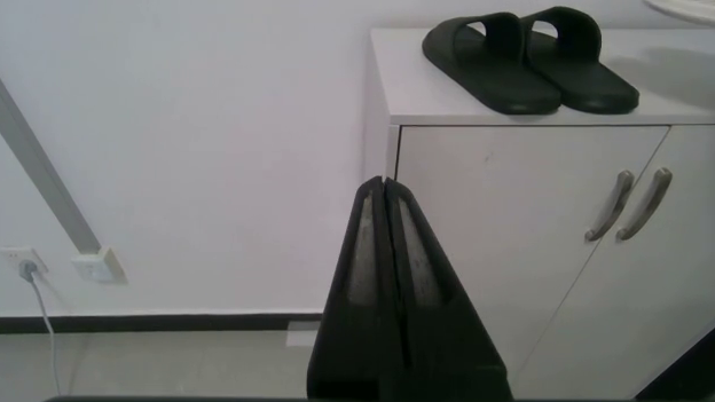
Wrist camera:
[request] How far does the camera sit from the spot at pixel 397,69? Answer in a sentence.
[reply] Its depth is about 359 mm.
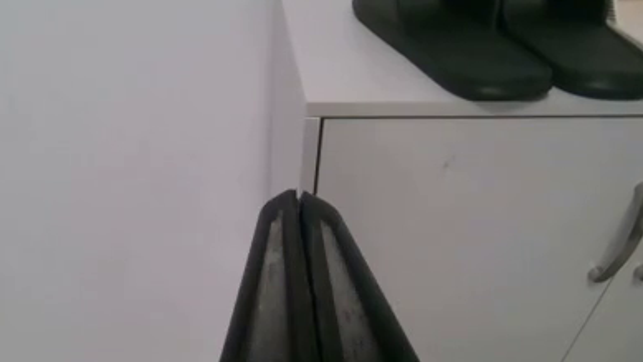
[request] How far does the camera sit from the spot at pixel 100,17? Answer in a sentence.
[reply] Its depth is about 505 mm.
